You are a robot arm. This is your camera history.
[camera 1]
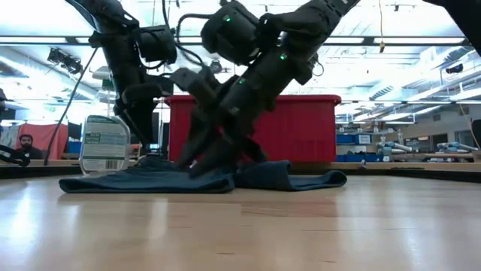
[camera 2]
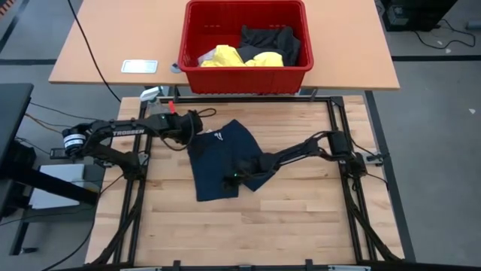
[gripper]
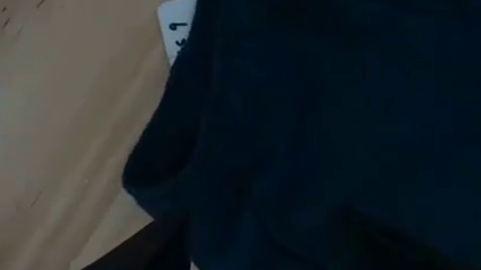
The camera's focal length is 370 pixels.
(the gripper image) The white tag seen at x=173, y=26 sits 18.7cm from the camera.
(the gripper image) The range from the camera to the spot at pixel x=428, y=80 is 18.2cm.
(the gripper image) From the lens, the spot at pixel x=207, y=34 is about 18.4cm away.
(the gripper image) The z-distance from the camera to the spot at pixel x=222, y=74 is 18.0cm.
